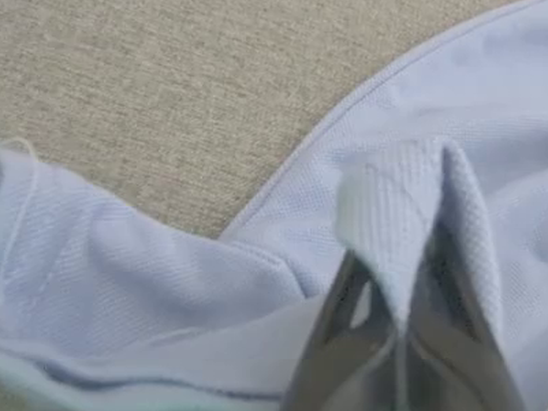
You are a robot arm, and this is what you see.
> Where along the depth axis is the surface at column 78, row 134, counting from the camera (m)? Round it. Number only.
0.18
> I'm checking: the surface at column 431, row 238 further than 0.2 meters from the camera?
No.
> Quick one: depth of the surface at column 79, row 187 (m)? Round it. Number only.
0.16
